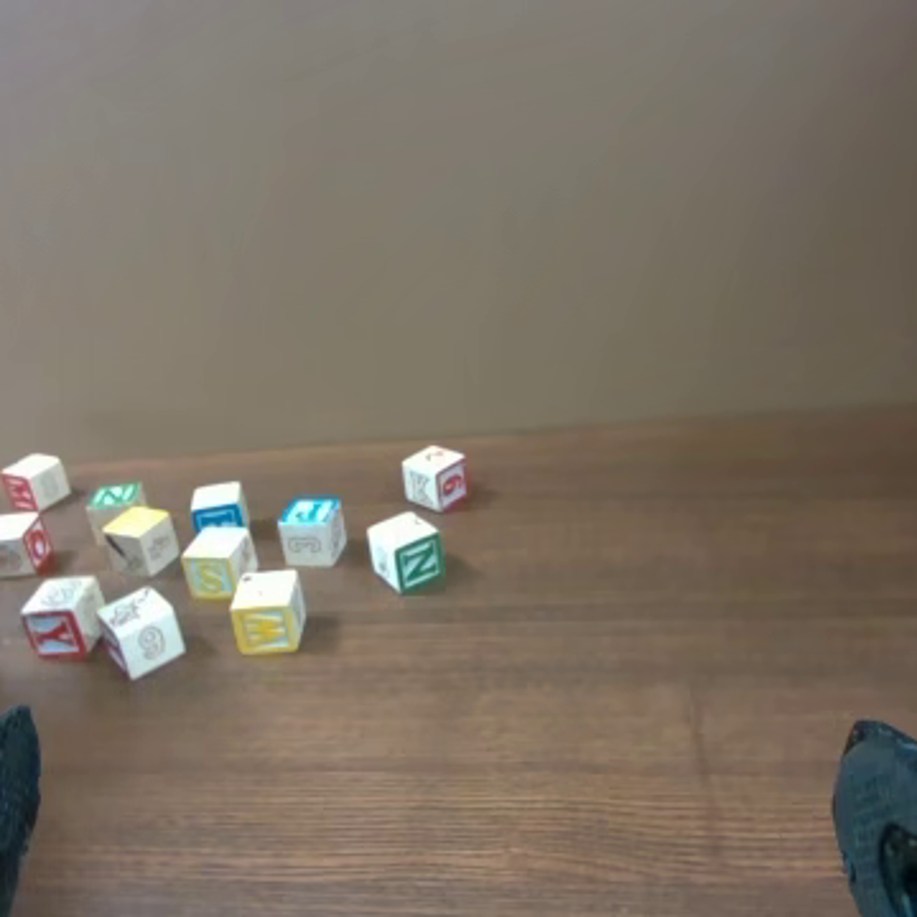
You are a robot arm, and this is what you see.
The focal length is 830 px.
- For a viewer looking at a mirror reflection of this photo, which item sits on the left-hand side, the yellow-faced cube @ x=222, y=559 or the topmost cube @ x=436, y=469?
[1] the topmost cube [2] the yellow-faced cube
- 1
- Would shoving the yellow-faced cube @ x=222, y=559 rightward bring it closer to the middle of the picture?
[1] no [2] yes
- 2
